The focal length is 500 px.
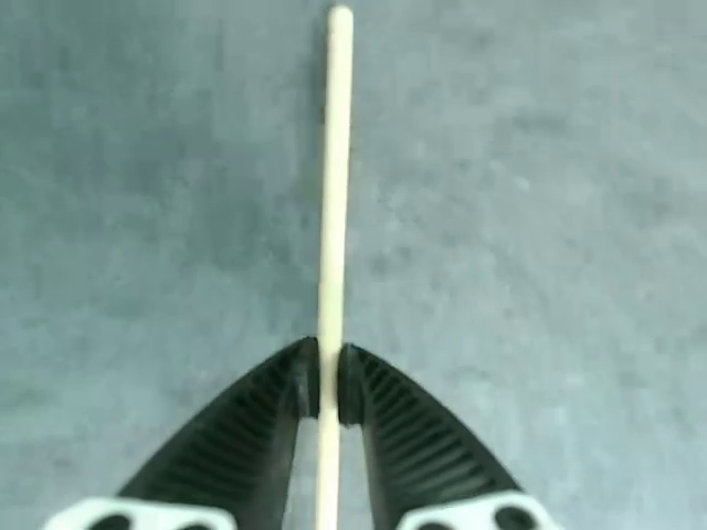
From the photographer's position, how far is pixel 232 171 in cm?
13.1

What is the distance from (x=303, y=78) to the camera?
0.133 metres

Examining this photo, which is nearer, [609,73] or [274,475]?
[274,475]

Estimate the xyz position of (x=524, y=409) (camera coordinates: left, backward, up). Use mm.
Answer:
(-48, -154, -44)

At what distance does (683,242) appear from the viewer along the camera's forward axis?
0.162 metres

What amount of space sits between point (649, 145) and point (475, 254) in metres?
0.067

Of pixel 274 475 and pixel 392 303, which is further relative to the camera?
pixel 392 303

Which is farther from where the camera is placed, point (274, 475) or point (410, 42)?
point (410, 42)

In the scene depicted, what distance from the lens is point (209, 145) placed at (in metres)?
0.129

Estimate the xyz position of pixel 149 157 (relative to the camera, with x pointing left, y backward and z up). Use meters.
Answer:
(0.055, -0.127, 0.027)

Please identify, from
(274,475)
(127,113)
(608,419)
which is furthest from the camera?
(608,419)

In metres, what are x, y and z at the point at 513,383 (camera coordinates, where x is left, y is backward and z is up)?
(-0.044, -0.152, -0.036)

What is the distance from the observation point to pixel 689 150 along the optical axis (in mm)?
160

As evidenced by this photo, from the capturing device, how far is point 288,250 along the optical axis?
135 millimetres

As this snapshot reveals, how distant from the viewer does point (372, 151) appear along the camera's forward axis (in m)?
0.138

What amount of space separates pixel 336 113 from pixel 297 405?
0.245 ft

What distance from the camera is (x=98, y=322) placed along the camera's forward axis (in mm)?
127

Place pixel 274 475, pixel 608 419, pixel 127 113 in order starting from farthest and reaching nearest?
1. pixel 608 419
2. pixel 127 113
3. pixel 274 475

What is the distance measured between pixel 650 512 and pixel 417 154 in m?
0.142

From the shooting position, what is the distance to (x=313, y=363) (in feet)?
0.393

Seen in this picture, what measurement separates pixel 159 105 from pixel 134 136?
1.0cm

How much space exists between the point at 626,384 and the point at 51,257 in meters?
0.170

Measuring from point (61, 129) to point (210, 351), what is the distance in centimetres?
6.6
